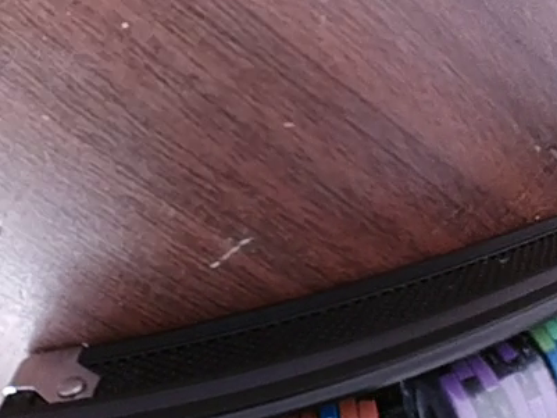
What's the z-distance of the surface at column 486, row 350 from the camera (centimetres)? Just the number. 8.1
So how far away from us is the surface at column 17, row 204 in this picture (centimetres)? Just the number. 8.3
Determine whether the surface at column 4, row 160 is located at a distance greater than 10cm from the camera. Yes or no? No
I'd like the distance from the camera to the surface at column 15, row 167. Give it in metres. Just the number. 0.081
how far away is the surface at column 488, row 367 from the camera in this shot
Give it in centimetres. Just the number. 7.9
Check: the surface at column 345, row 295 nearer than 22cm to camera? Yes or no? Yes
